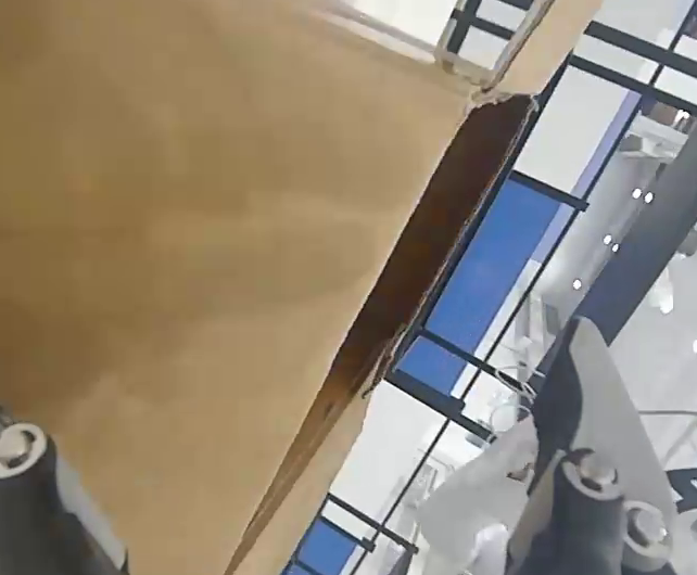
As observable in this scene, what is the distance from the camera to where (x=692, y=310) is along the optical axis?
5368 mm

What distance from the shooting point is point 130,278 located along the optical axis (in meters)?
0.128

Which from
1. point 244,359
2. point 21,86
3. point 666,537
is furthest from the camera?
point 244,359

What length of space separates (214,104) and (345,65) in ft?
0.107

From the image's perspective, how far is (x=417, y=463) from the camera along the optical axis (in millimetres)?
3534

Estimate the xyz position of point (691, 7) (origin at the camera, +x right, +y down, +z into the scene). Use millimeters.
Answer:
(1672, -1369, 2587)

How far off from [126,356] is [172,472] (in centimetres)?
4.9

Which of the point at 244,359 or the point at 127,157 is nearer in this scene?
the point at 127,157

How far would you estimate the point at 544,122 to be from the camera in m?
2.920

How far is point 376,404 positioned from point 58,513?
11.631 feet

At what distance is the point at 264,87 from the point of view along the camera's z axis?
0.121 metres

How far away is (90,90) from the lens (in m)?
0.109

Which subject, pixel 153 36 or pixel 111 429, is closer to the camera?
pixel 153 36

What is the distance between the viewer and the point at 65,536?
2.69 inches

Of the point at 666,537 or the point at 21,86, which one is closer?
the point at 666,537

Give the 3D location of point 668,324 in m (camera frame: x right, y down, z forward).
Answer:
(3.322, 0.389, 5.532)

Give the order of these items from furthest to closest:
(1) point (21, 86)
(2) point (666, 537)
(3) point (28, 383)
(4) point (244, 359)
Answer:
(4) point (244, 359)
(3) point (28, 383)
(1) point (21, 86)
(2) point (666, 537)

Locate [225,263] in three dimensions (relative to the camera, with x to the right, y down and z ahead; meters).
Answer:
(-0.033, -0.006, 0.137)

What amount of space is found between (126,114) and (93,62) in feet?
0.040

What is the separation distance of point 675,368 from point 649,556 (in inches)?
241.61

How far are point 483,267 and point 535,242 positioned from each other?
1.075 feet

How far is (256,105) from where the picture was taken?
0.402 feet

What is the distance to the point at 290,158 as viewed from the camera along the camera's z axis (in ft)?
0.430
